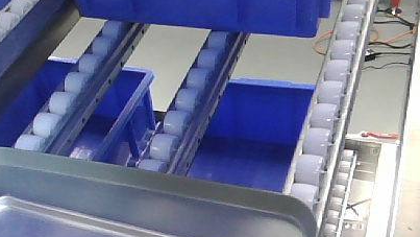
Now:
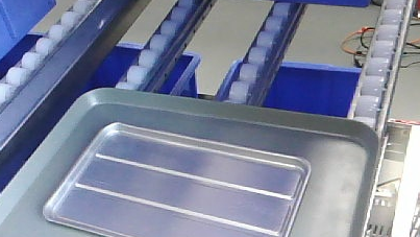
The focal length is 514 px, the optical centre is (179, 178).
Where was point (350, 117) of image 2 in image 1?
[288, 186]
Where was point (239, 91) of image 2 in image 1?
[161, 146]
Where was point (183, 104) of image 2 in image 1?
[91, 169]
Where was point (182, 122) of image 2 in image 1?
[87, 194]
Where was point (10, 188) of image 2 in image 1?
out of view
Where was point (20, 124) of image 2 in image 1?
out of view
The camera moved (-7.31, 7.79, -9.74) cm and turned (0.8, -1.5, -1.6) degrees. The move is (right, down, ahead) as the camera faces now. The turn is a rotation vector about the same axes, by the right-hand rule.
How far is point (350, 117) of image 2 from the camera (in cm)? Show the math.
Same point in image 1: (288, 186)
Lens distortion: small
With the camera's turn undone = (288, 186) rotated by (-0.8, 1.5, 1.6) degrees = (302, 196)
Shift in y = 196 - 117 = 79 px
Pixels from centre = 196 - 178 = 18 px
Depth = (focal length * move down - pixels from centre * move ahead) / shift = (514 * 7.79 - 18 * (-9.74)) / 79 = (4004.06 - (-175.32)) / 79 = 4179.38 / 79 = 52.9 cm
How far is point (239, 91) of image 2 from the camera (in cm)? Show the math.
Same point in image 1: (161, 146)
Lens distortion: small
With the camera's turn undone = (161, 146) rotated by (-0.8, 1.5, 1.6) degrees = (175, 153)
Shift in x = 175 - 239 = -64 px
Pixels from centre = 175 - 179 = -4 px
Depth = (focal length * move right - pixels from centre * move ahead) / shift = (514 * (-7.31) - (-4) * (-9.74)) / (-64) = (-3757.34 - 38.96) / (-64) = -3796.3 / (-64) = 59.3 cm
